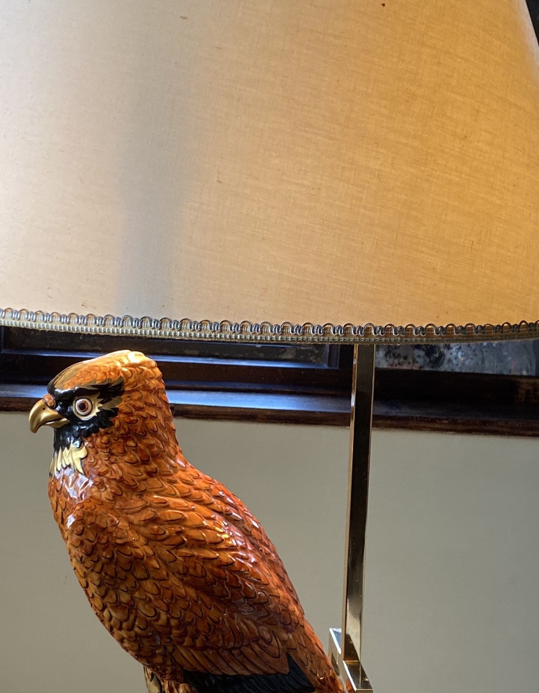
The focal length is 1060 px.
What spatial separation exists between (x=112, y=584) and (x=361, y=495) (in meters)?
0.24

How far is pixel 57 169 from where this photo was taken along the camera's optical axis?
58 centimetres

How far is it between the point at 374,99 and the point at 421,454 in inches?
40.7

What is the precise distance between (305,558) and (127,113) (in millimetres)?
1091

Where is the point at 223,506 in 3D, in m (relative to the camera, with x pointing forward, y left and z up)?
(0.80, 0.03, -0.12)

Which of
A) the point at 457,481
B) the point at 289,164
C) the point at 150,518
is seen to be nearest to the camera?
the point at 289,164

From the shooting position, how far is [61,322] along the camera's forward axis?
22.9 inches

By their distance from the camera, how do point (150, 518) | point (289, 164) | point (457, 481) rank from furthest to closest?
point (457, 481) > point (150, 518) > point (289, 164)

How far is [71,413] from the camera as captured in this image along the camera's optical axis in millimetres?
766

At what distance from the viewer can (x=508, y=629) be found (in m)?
1.61

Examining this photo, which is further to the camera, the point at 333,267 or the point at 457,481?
the point at 457,481

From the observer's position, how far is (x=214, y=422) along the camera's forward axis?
1526mm

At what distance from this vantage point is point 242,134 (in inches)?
22.4

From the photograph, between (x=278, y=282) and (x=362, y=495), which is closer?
(x=278, y=282)

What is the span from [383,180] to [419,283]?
0.20 feet

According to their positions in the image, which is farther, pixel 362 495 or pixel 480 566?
pixel 480 566

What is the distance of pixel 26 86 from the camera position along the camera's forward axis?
0.60 m

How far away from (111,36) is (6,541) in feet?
3.58

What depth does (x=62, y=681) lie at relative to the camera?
1568mm

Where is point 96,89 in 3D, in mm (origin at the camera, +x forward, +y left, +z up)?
(580, 94, 138)

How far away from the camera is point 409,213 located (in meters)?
0.58

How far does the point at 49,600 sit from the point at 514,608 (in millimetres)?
705

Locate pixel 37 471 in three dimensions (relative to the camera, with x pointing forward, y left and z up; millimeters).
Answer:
(1521, 335, -182)
